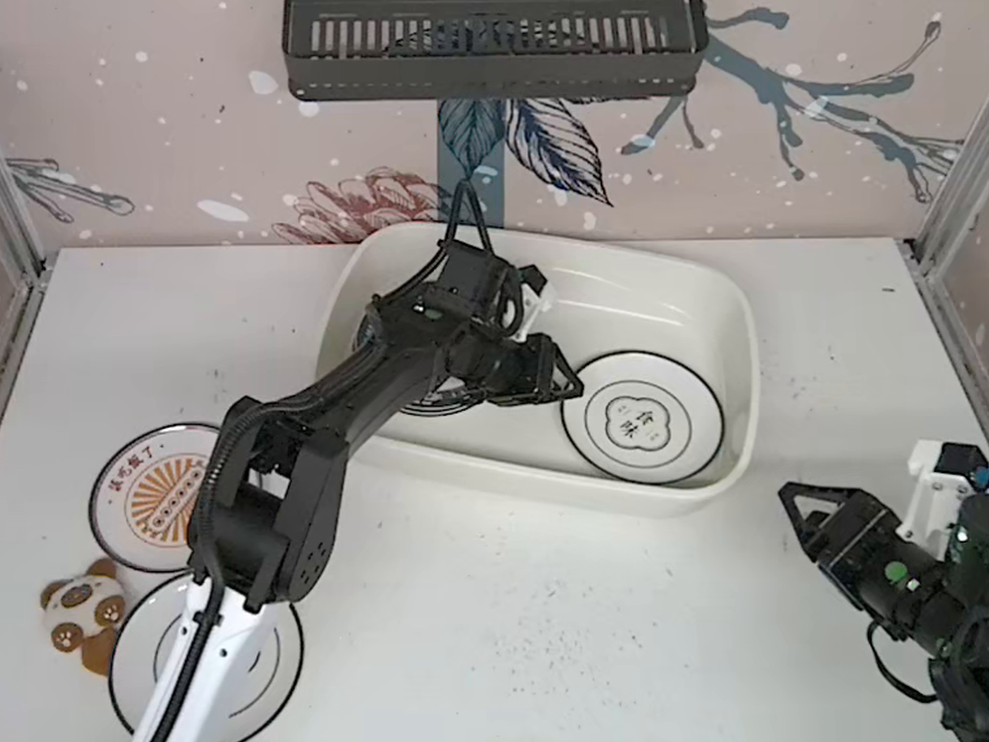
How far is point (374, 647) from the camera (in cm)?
90.5
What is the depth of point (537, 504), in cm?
97.4
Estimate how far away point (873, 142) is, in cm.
116.0
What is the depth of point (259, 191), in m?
1.203
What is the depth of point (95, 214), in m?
1.230
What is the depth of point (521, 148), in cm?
116.9
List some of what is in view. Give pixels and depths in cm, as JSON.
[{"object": "white plastic bin", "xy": [597, 287], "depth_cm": 114.8}]
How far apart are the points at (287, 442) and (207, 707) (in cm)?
19.1
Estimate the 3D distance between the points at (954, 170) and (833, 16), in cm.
29.8
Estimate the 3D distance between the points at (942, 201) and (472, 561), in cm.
78.1
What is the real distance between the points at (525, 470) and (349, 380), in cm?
26.7
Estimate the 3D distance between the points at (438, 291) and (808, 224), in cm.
60.5
